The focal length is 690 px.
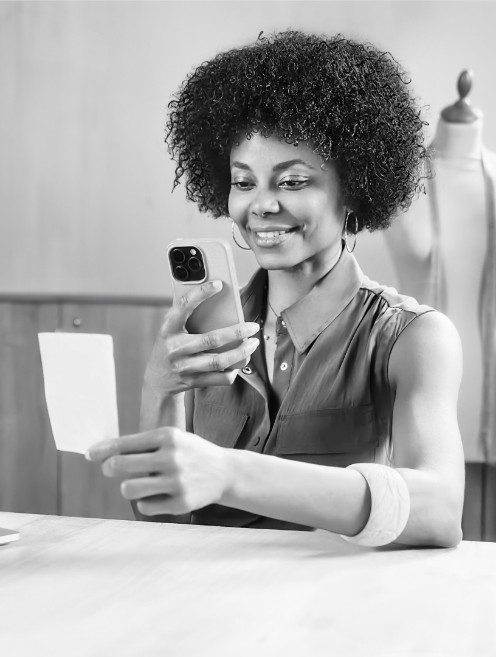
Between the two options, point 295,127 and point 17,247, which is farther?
point 17,247

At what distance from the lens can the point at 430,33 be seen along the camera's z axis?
1.55 metres

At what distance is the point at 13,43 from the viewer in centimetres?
180

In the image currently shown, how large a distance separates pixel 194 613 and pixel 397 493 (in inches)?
9.4

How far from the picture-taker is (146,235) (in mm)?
1747

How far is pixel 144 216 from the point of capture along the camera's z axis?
175cm

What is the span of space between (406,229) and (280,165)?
625 millimetres

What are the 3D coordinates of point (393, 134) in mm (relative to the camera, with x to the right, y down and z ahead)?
(223, -298, 1065)

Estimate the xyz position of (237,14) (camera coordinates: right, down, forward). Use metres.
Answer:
(-0.02, -0.75, 1.67)

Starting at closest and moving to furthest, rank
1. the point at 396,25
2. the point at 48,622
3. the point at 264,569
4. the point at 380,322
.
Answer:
the point at 48,622 < the point at 264,569 < the point at 380,322 < the point at 396,25

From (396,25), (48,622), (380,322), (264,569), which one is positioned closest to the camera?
(48,622)

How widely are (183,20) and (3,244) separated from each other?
28.9 inches

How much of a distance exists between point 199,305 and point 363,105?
40cm

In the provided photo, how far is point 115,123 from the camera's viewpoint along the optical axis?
1.74 metres

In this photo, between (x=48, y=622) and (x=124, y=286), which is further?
(x=124, y=286)

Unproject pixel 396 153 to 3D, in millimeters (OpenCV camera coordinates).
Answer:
(232, -273, 1087)

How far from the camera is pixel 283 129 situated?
0.97 metres

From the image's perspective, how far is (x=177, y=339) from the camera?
87 cm

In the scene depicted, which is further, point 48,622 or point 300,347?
point 300,347

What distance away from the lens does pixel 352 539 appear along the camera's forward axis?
0.66 m

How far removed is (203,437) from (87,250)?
0.86 m

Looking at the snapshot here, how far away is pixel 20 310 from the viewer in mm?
1814

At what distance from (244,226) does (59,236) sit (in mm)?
913
